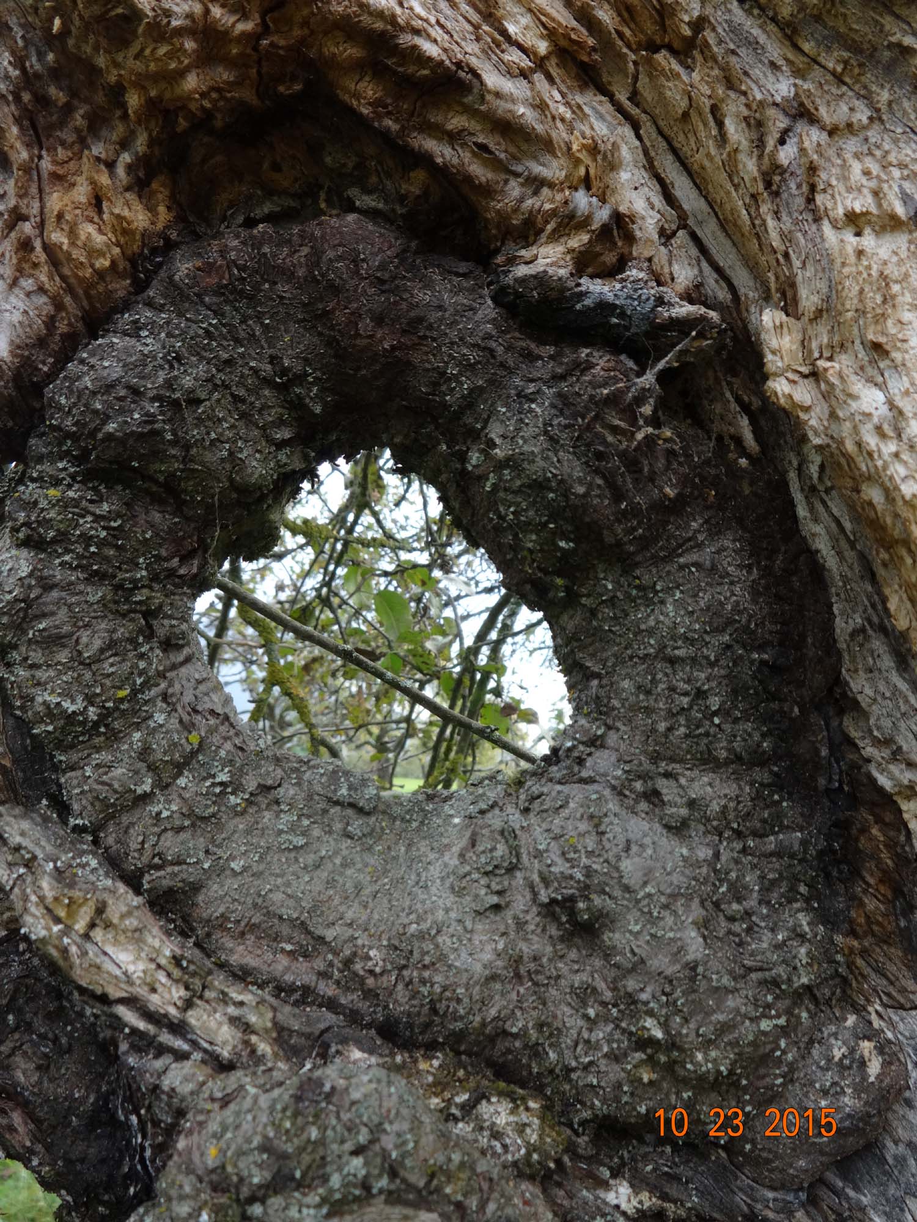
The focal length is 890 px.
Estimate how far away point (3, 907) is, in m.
0.16
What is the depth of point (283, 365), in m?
0.20
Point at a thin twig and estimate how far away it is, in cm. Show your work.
Pixel: (373, 669)
Edges: (214, 581), (534, 762)
Apparent size = sqrt((534 - 214)**2 + (762 - 581)**2) = 368 px
Real size ~ 12.0 cm
Depth = focal length * real size / apparent size = 890 * 12.0 / 368 = 29.0 cm
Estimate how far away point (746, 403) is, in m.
0.19
